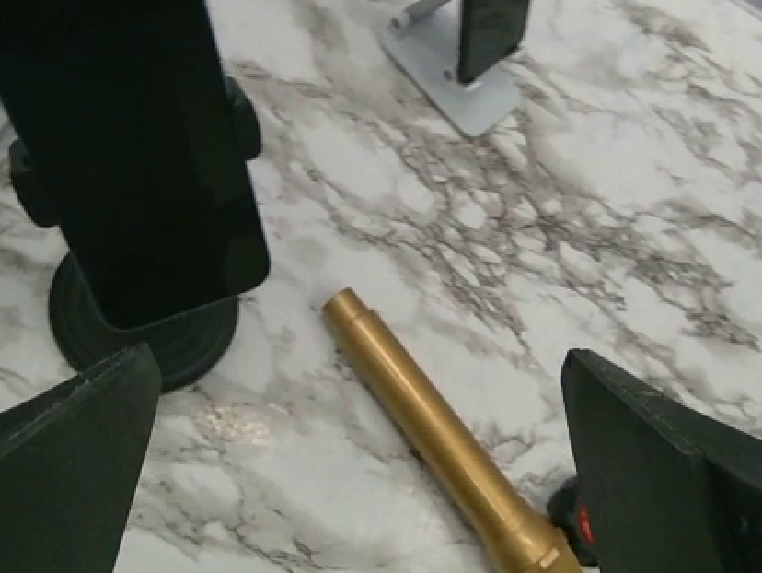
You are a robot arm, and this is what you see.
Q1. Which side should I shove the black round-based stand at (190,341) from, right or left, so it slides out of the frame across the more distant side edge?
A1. Left.

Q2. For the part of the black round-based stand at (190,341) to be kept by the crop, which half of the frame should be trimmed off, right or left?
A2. Right.

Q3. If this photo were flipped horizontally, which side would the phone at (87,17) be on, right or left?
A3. Right.

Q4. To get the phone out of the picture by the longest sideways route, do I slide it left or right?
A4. Right.

